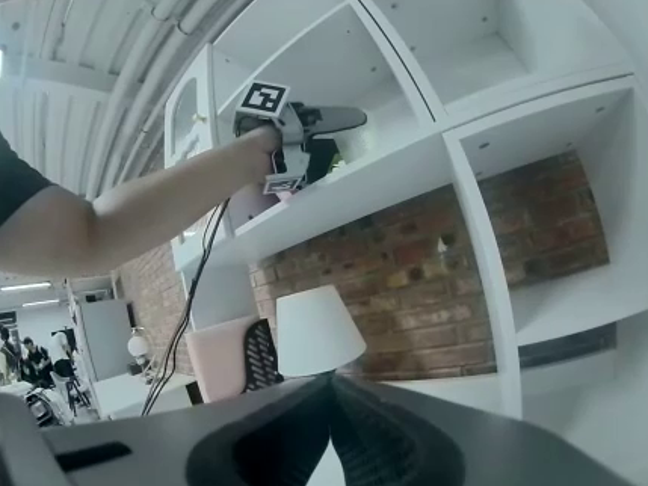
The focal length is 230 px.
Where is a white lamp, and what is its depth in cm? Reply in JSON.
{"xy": [320, 338], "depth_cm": 44.9}
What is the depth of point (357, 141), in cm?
53.0
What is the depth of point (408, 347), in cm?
57.9
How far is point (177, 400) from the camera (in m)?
1.105
